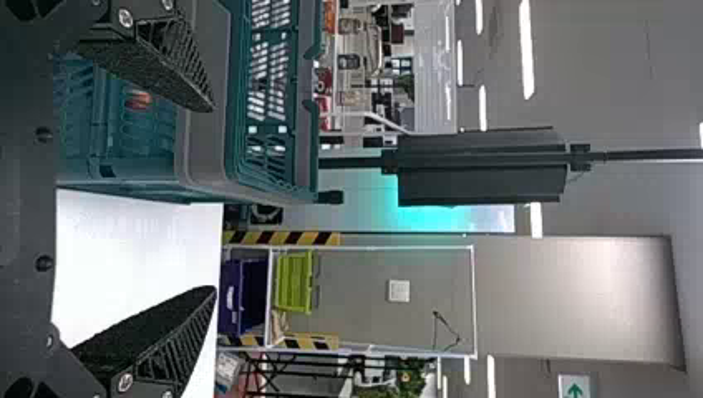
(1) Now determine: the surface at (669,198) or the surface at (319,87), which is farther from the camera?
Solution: the surface at (669,198)
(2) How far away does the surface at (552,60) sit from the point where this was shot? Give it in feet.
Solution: about 12.2 ft
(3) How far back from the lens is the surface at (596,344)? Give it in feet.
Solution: about 6.7 ft
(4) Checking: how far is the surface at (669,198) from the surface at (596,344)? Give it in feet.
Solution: about 3.1 ft
